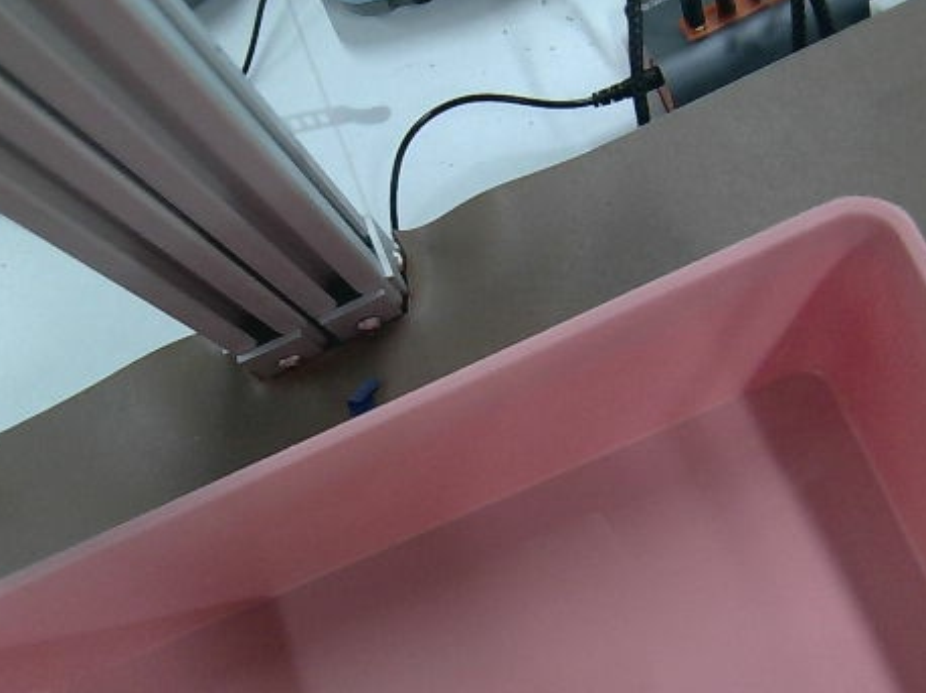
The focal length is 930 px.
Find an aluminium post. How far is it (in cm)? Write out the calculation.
Position in the image: (144, 168)
Edge pixels: (60, 247), (199, 22)
Size in the image = sqrt((199 - 60)**2 + (247 - 22)**2) = 264 px
Real size ~ 6.8 cm
Depth = focal length * real size / size in the image = 930 * 6.8 / 264 = 24.0 cm
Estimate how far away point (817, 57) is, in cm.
33.1
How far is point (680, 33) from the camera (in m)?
0.428
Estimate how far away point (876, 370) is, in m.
0.266
